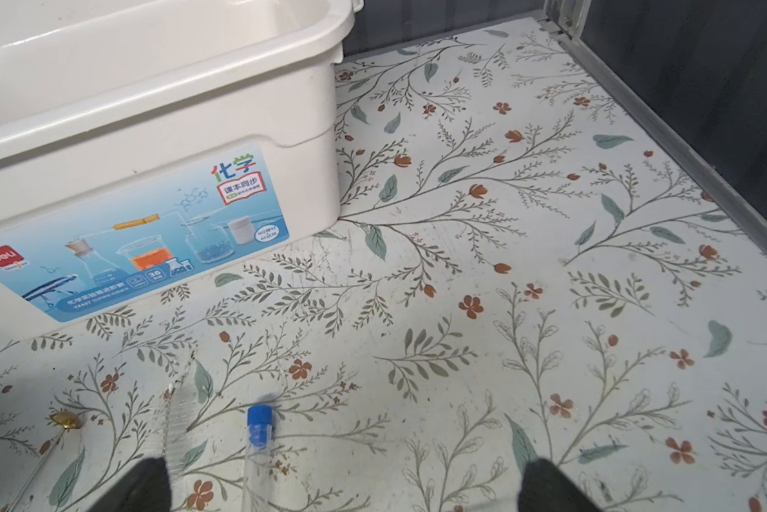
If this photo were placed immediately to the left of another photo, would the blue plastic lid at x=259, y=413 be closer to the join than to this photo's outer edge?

no

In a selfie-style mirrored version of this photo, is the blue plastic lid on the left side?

no

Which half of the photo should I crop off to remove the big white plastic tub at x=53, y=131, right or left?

left

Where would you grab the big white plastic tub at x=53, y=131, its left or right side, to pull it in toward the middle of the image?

right

